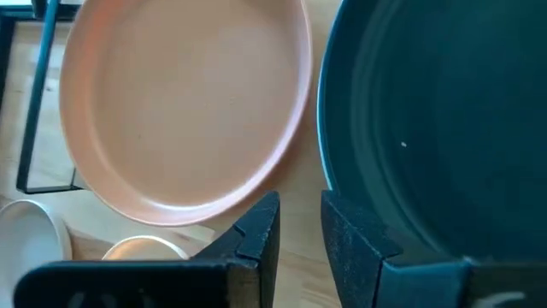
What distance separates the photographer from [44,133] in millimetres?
454

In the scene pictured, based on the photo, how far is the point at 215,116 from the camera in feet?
0.61

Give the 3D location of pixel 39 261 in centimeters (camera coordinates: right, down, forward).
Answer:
(-38.4, 17.2, 44.0)

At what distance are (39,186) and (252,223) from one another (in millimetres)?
540

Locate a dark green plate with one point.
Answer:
[436,128]

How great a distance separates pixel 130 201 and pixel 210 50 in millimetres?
120

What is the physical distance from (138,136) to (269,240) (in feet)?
0.56

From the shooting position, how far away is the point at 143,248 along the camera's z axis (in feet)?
1.23

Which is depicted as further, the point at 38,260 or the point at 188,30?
the point at 38,260

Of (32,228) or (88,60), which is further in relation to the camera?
(32,228)

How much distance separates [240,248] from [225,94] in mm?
140

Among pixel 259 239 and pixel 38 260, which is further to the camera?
pixel 38 260

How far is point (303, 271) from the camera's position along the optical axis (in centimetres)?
30.5

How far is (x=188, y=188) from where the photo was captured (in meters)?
0.19

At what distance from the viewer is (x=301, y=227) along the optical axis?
0.31m

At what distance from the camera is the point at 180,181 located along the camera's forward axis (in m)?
0.19

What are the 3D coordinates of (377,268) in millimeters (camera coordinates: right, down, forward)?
(23, 27, 64)

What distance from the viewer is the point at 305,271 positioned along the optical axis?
30.5 centimetres
